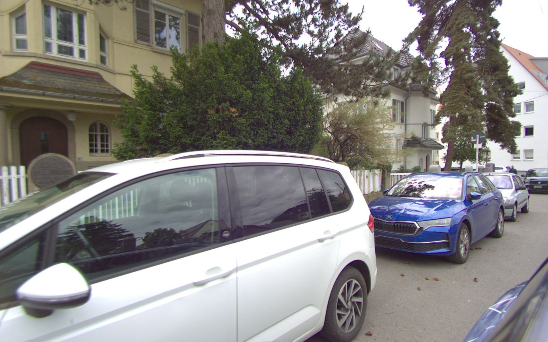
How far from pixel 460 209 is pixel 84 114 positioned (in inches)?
405

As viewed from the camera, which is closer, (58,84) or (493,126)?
(58,84)

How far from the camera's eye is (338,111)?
32.3 feet

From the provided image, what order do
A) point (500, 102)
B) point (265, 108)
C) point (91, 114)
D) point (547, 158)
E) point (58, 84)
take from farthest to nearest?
point (547, 158)
point (500, 102)
point (91, 114)
point (58, 84)
point (265, 108)

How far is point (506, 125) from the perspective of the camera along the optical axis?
20.9 m

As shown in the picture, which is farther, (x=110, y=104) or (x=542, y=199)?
(x=542, y=199)

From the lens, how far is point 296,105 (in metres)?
6.71

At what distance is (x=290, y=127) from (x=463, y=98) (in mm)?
18286

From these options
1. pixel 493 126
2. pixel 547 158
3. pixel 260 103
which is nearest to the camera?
pixel 260 103

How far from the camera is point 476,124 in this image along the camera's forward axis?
1908cm

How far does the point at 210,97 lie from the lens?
5516 millimetres

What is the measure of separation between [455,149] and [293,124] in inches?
1054

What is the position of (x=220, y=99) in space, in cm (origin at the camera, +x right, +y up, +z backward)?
(-101, 134, -575)

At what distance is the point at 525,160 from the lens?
35.0 m

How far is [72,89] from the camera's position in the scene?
26.8 feet

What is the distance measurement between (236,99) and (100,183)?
4.74m

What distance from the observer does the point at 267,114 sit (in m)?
6.39

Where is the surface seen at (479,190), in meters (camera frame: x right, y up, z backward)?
(3.81, -0.41, -5.16)

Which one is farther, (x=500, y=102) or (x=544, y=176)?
(x=500, y=102)

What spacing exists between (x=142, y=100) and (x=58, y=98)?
11.7 feet

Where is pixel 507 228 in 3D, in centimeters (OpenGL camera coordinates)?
(595, -147, -712)

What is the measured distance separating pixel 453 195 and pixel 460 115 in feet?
60.0

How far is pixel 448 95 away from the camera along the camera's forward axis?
20313 millimetres
